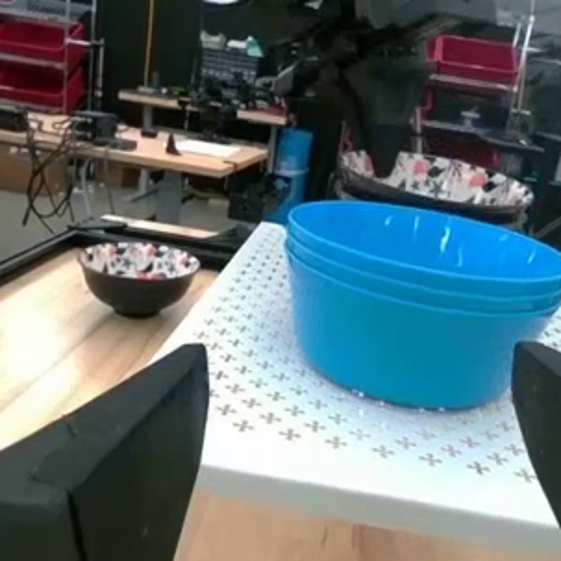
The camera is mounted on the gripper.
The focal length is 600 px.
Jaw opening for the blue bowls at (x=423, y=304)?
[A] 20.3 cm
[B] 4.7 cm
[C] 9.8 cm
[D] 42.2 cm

C

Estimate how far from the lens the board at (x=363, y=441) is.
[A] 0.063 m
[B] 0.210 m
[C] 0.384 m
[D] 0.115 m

B

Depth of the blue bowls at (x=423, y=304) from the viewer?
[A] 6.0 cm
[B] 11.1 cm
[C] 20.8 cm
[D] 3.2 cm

C

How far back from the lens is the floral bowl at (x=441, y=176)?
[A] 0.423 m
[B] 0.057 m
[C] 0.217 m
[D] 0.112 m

A

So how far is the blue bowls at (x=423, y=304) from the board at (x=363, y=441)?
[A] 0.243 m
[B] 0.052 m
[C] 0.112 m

B

